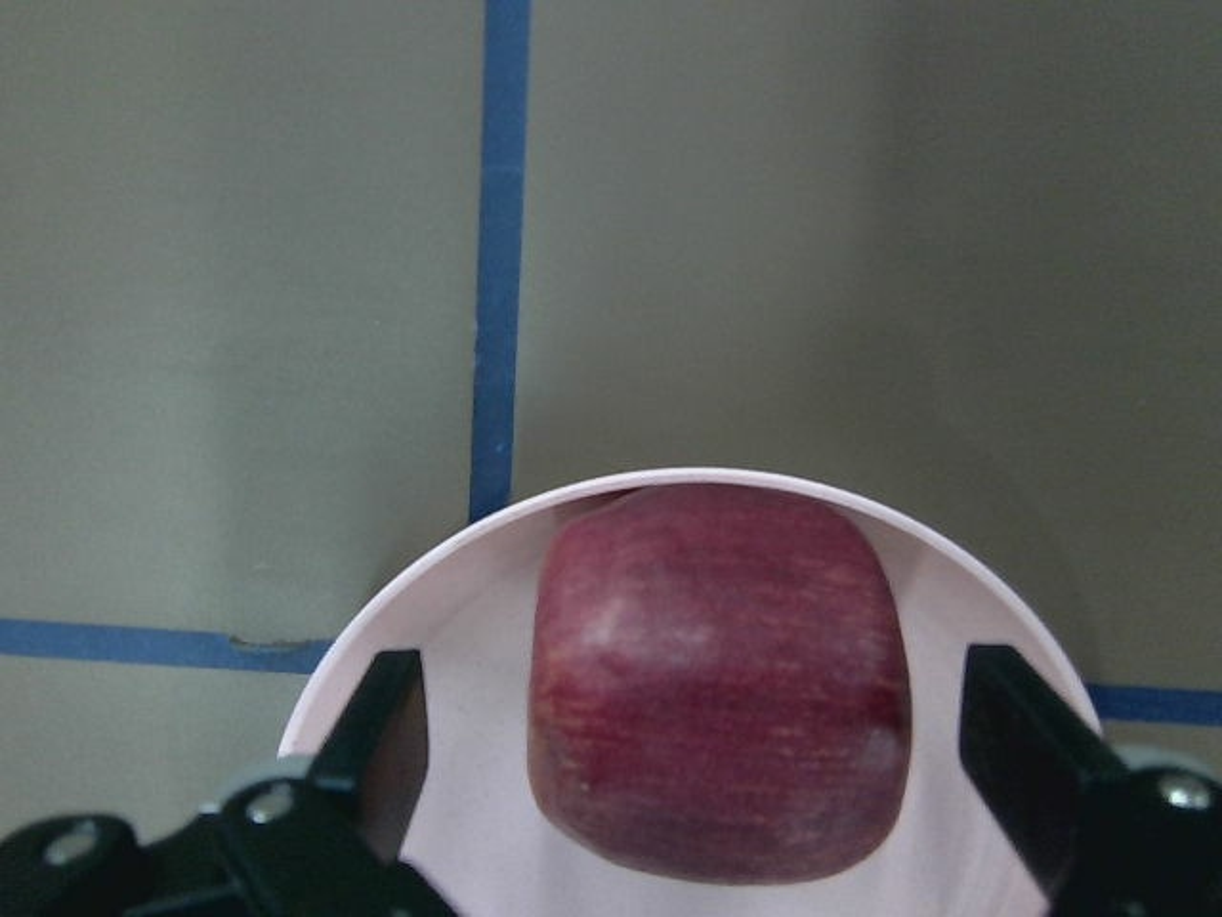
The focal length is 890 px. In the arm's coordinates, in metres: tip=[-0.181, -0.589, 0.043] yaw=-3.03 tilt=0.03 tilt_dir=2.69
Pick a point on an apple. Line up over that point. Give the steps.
Apple: pixel (718, 736)
Spot straight below the gripper: (690, 671)
Error right in the image ≈ 0.003 m
Error up in the image ≈ -0.002 m
Image right, in the arm's axes = (cos(yaw), sin(yaw)) = (cos(-3.03), sin(-3.03)) = (-0.994, -0.111)
Image up, in the arm's axes = (-sin(yaw), cos(yaw)) = (0.111, -0.994)
Move = error right · image right + error up · image up = 0.003 · (-0.994, -0.111) + (-0.002) · (0.111, -0.994) = (-0.003, 0.002) m
Target = tip + move = (-0.181, -0.589) + (-0.003, 0.002) = (-0.184, -0.587) m
Distance to move = √((-0.003)² + 0.002²) = 0.004 m
Lined up before the move (within 0.02 m)? 0.004 < 0.02, so yes
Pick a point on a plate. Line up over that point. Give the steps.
Plate: pixel (482, 841)
Spot straight below the gripper: (690, 671)
Error right in the image ≈ -0.049 m
Error up in the image ≈ -0.072 m
Image right, in the arm's axes = (cos(yaw), sin(yaw)) = (cos(-3.03), sin(-3.03)) = (-0.994, -0.111)
Image up, in the arm's axes = (-sin(yaw), cos(yaw)) = (0.111, -0.994)
Move = error right · image right + error up · image up = -0.049 · (-0.994, -0.111) + (-0.072) · (0.111, -0.994) = (0.041, 0.077) m
Target = tip + move = (-0.181, -0.589) + (0.041, 0.077) = (-0.140, -0.512) m
Distance to move = √(0.041² + 0.077²) = 0.087 m
Lined up before the move (within 0.02 m)? 0.087 ≥ 0.02, so no
